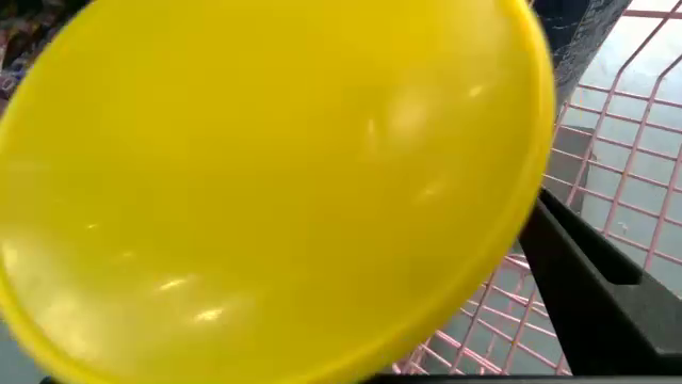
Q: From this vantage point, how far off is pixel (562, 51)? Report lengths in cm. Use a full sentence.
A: Measured from the camera, pixel (562, 51) is 11.6 centimetres away.
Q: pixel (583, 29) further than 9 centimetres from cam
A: yes
